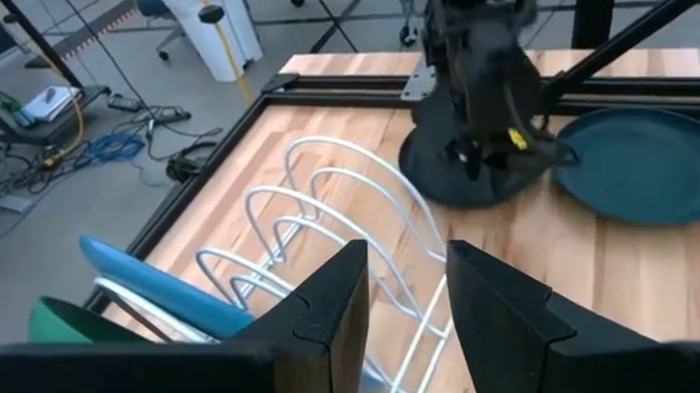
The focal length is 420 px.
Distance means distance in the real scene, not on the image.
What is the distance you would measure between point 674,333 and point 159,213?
0.696 metres

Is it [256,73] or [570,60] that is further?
[256,73]

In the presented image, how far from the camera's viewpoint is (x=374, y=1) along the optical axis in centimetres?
312.4

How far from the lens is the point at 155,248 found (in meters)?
0.656

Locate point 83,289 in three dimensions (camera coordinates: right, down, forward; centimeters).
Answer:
(-115.8, 40.7, 188.3)

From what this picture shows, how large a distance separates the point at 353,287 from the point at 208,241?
59.6 cm

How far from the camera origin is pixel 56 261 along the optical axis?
2.061m

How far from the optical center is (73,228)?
2202 millimetres

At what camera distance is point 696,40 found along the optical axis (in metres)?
1.918

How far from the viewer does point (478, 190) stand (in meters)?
0.551

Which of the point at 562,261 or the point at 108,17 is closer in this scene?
the point at 562,261

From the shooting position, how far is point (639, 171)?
0.507m

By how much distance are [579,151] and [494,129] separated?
0.936 ft

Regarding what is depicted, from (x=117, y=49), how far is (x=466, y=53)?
4321 mm

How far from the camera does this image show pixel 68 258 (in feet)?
6.734

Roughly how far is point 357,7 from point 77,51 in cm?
251.5

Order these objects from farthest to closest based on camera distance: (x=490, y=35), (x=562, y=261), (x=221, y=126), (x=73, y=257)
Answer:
(x=221, y=126) > (x=73, y=257) > (x=562, y=261) > (x=490, y=35)

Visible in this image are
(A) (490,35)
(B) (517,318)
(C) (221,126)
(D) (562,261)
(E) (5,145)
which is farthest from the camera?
(E) (5,145)

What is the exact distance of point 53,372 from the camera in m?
0.036

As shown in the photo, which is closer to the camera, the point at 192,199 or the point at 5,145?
the point at 192,199

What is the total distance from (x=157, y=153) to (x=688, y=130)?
8.196ft

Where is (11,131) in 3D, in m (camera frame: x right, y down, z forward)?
(-2.139, -0.412, 2.734)

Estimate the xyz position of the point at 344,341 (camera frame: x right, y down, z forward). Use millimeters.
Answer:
(-1, 24, 69)
